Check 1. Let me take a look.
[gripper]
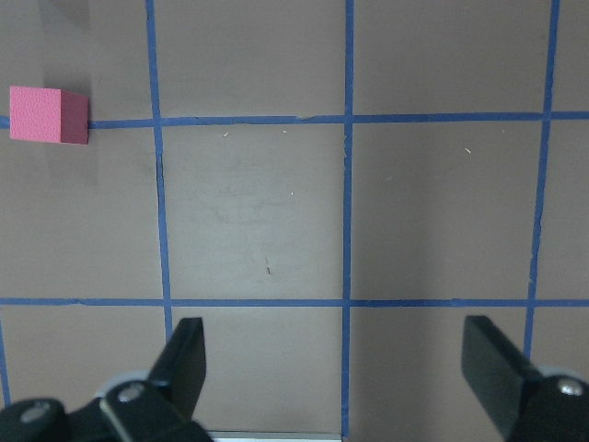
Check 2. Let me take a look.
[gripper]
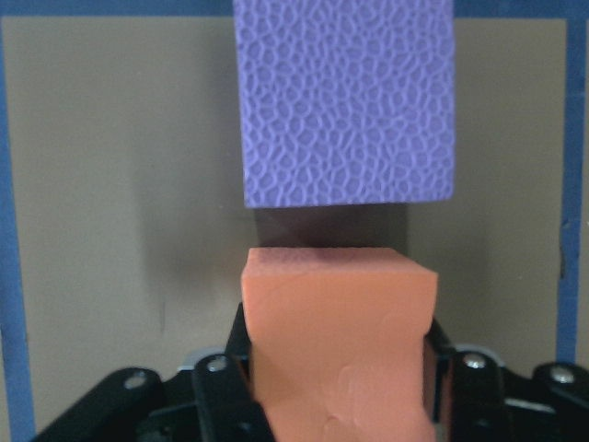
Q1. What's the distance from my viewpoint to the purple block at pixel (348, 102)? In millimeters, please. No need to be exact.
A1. 115mm.

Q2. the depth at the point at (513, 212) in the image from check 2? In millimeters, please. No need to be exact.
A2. 193mm.

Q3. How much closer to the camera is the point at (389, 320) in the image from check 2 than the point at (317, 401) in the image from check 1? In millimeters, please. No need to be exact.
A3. 465mm.

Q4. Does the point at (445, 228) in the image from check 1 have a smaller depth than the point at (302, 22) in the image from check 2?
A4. No.

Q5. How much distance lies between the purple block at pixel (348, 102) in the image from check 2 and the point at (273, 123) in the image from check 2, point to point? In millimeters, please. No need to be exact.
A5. 21mm.

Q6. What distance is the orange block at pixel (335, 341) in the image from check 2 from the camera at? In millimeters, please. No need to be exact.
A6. 127mm.

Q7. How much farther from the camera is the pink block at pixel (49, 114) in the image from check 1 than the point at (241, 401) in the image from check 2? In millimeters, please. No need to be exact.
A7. 397mm.

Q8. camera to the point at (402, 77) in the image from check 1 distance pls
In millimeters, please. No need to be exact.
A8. 522mm.

